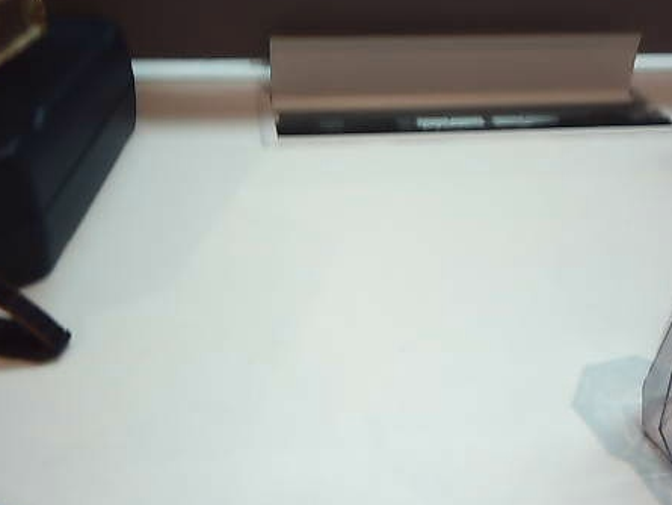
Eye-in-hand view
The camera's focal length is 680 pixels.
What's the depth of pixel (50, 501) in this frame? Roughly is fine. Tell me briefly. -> Pixel (50, 501) is at a depth of 12 inches.
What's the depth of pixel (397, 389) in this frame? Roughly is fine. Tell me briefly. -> Pixel (397, 389) is at a depth of 14 inches.
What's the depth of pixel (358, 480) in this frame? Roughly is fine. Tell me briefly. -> Pixel (358, 480) is at a depth of 12 inches.
